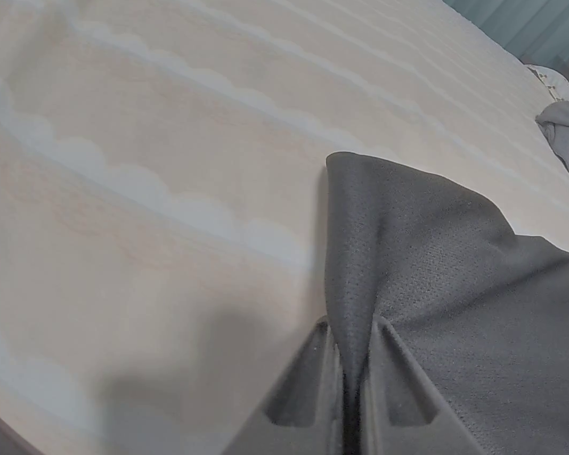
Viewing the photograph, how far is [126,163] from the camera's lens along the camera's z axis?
0.11m

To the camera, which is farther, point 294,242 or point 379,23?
point 379,23

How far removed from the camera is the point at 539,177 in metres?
0.25

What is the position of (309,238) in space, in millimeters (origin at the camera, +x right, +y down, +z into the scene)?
(11, 5, 123)

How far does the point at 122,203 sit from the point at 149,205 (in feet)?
0.04

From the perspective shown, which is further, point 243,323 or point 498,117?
point 498,117

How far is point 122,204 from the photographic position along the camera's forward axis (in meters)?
0.10

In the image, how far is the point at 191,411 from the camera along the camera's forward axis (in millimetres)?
82

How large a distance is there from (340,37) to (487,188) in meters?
0.20

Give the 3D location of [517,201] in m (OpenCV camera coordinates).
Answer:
(0.218, -0.017, 0.202)

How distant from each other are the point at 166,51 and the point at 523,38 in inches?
73.08

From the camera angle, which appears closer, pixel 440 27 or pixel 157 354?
pixel 157 354

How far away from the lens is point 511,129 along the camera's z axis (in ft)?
0.95

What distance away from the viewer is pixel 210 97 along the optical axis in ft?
0.46

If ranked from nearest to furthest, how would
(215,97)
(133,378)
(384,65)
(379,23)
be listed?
(133,378), (215,97), (384,65), (379,23)

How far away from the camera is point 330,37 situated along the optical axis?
0.21 metres

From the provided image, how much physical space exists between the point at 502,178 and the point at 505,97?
0.31 meters

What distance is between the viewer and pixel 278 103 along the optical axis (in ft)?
0.50

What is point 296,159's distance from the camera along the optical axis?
140mm

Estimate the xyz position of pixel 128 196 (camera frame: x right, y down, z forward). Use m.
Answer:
(-0.062, -0.010, 0.105)

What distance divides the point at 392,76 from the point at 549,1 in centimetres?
167.5

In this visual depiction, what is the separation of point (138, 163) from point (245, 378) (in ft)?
0.30

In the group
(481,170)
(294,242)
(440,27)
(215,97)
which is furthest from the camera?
(440,27)
